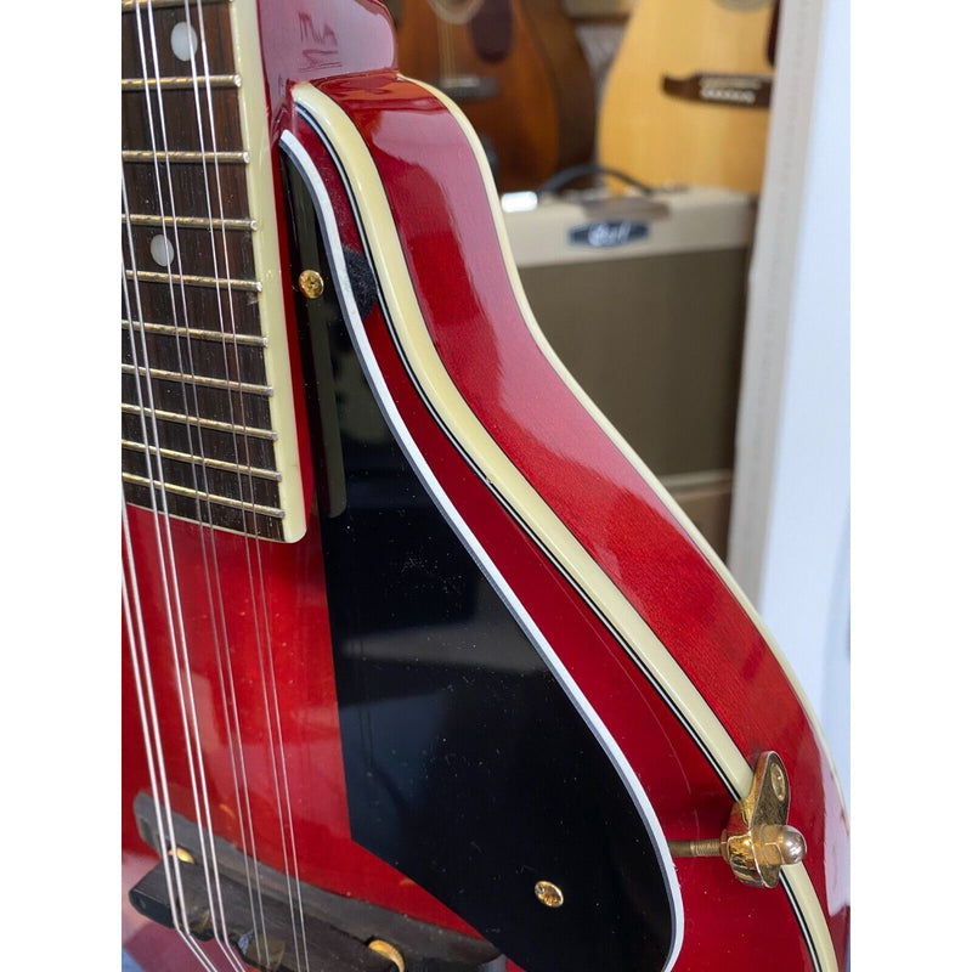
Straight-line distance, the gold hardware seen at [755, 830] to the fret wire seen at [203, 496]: 13 cm.
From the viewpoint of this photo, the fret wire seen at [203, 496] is 35 cm away.
